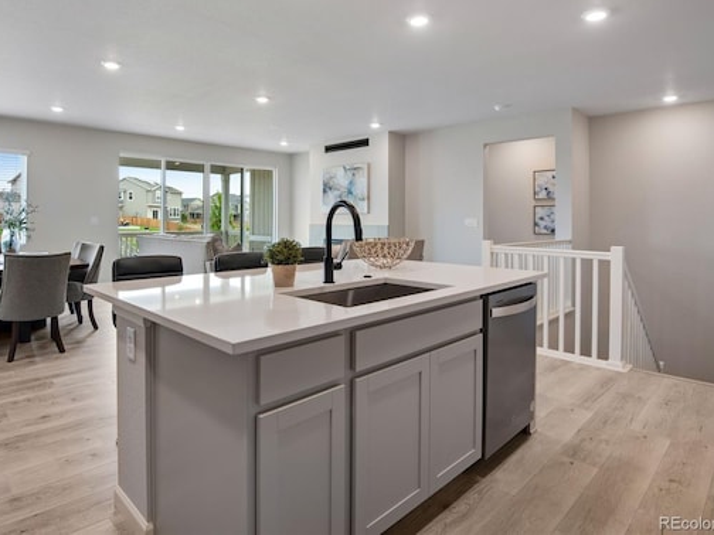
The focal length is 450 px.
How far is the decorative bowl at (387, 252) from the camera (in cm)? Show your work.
Edges: (352, 247), (414, 245)
Real size: about 33.4 cm
Size in the image = sqrt((414 - 352)^2 + (247 - 245)^2) = 62 px
Depth = focal length * real size / size in the image = 450 * 33.4 / 62 = 242.4 cm
